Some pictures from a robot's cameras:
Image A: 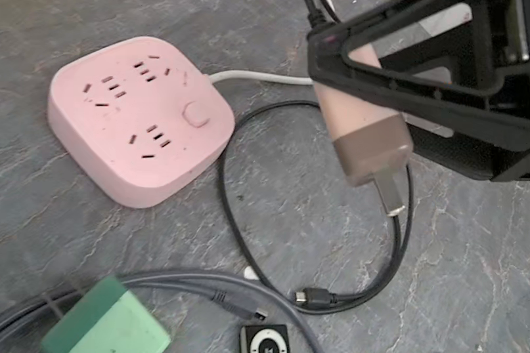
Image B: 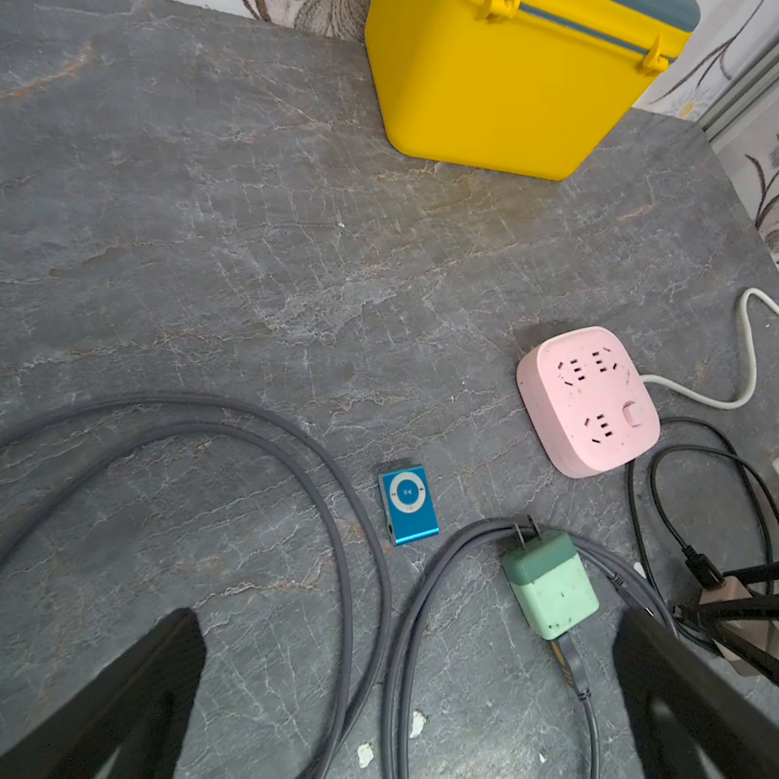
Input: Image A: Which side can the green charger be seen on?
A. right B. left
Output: B
